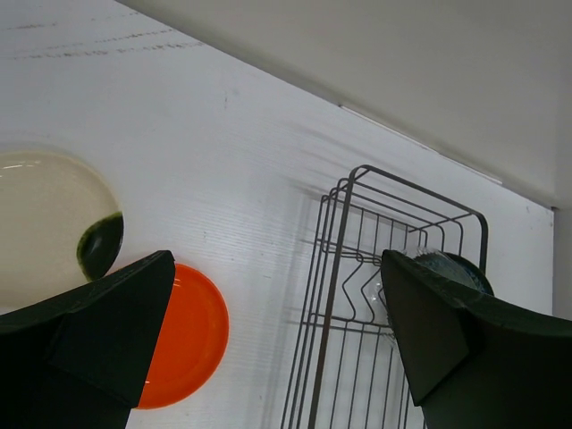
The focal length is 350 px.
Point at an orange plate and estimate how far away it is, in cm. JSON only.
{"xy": [193, 337], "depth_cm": 39.5}
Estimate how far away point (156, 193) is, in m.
0.398
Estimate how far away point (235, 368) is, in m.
0.420
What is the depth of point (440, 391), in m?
0.090
